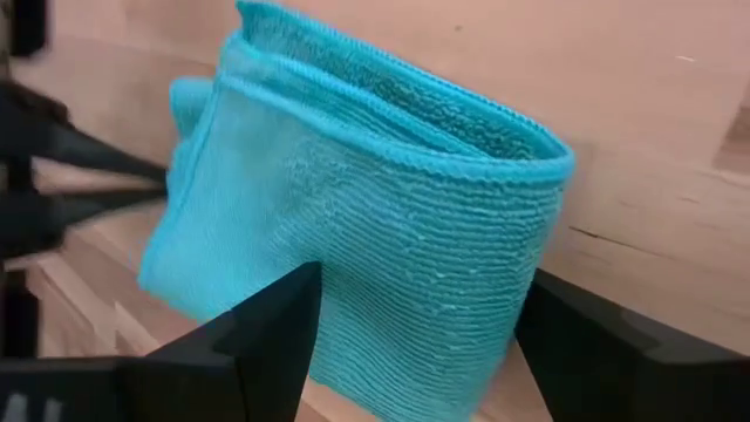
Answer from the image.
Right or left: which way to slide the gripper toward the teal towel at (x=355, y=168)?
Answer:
Left.
